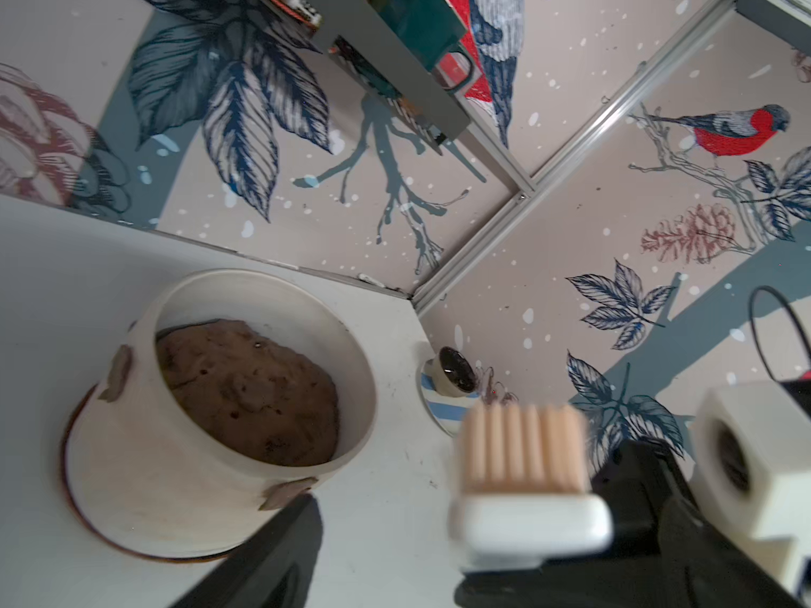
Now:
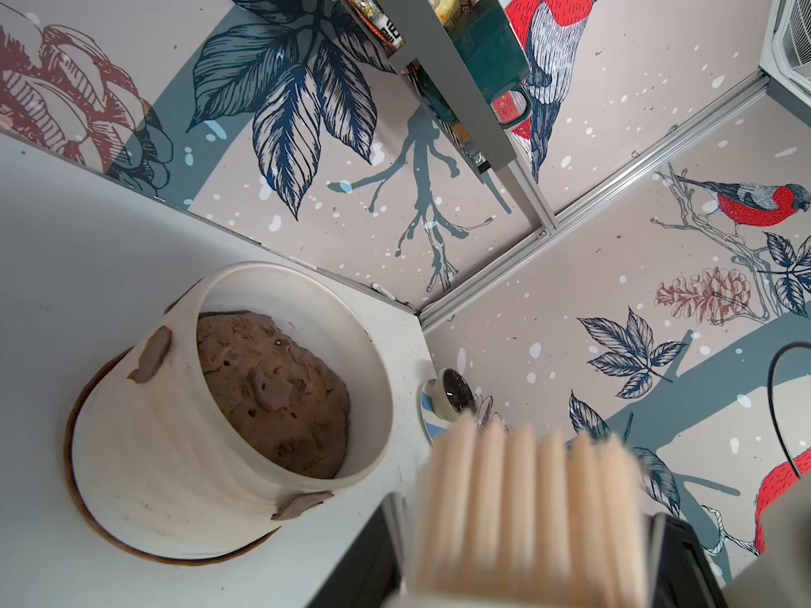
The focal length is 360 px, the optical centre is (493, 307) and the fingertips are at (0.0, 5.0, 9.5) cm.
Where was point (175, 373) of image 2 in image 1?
[140, 387]
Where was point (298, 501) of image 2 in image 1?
[282, 490]
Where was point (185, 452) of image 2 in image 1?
[164, 460]
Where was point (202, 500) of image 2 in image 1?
[192, 502]
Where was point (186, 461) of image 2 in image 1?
[168, 468]
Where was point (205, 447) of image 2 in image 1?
[182, 453]
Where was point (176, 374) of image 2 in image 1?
[141, 389]
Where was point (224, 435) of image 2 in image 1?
[197, 439]
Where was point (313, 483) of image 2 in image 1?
[295, 472]
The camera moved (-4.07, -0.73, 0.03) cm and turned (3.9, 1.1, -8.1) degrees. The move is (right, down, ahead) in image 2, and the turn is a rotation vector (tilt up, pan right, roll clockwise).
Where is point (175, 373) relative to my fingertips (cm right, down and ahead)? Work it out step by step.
In image 1: (140, 387)
Lens distortion: small
Corrected for the turn = (140, 387) rotated by (-3.9, -1.1, 8.1) degrees = (112, 362)
Disparity in x = 112 - 175 = -63 px
Pixels from centre = 112 - 493 = -381 px
Depth = (focal length * move right - pixels from centre * move ahead) / disparity = (360 * (-4.07) - (-381) * 0.03) / (-63) = (-1465.2 - (-11.43)) / (-63) = -1453.77 / (-63) = 23.1 cm
Right of the camera ≈ -20.5 cm
Down from the camera ≈ 4.0 cm
Offset = (right, down, depth) - fingertips = (-20.5, 4.0, 23.1) - (0.0, 5.0, 9.5) = (-20.5, -1.0, 13.6) cm
Would closing now pinch that exact spot? no
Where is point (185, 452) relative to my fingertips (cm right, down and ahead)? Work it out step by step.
In image 1: (164, 460)
Lens distortion: small
Corrected for the turn = (164, 460) rotated by (-3.9, -1.1, 8.1) degrees = (121, 442)
Disparity in x = 121 - 185 = -64 px
Pixels from centre = 121 - 493 = -372 px
Depth = (focal length * move right - pixels from centre * move ahead) / disparity = (360 * (-4.07) - (-372) * 0.03) / (-64) = (-1465.2 - (-11.16)) / (-64) = -1454.04 / (-64) = 22.7 cm
Right of the camera ≈ -19.5 cm
Down from the camera ≈ 8.6 cm
Offset = (right, down, depth) - fingertips = (-19.5, 8.6, 22.7) - (0.0, 5.0, 9.5) = (-19.5, 3.6, 13.2) cm
Would closing now pinch that exact spot? no
